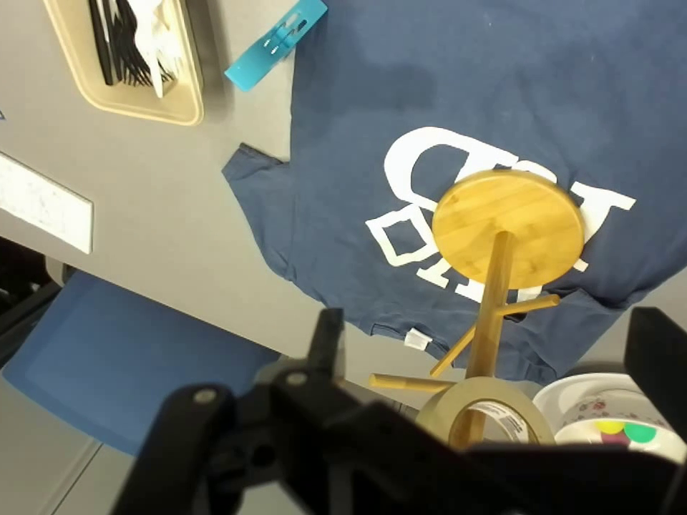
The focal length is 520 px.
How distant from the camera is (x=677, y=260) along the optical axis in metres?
0.522

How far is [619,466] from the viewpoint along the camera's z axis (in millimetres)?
88

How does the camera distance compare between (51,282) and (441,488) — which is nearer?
(441,488)

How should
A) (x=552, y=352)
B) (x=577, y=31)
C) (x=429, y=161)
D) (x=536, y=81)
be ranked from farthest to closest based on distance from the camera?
1. (x=552, y=352)
2. (x=429, y=161)
3. (x=536, y=81)
4. (x=577, y=31)

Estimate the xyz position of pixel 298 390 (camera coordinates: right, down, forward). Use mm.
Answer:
(-10, 28, 113)

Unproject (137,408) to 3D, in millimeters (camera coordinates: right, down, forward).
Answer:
(-415, 307, 1097)

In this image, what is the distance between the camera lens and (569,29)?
1.372 ft

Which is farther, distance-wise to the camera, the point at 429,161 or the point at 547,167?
the point at 429,161

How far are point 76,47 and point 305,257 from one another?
0.352 metres

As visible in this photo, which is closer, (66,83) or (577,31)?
(577,31)

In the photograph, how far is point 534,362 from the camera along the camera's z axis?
2.251 ft

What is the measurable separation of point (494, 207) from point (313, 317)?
14.69 inches

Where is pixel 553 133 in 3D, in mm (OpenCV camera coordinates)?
(198, -117, 483)

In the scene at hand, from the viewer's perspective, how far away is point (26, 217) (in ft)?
2.977

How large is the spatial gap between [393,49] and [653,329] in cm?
40.9

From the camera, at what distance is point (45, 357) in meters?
1.094

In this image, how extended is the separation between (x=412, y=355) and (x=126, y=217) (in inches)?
18.96

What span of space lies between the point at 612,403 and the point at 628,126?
1.157 ft

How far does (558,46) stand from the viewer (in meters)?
0.429

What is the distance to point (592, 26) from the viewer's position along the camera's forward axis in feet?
1.348

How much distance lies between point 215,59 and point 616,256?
0.476 m

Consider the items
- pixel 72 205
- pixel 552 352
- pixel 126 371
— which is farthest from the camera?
pixel 126 371

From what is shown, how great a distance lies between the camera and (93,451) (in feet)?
6.134
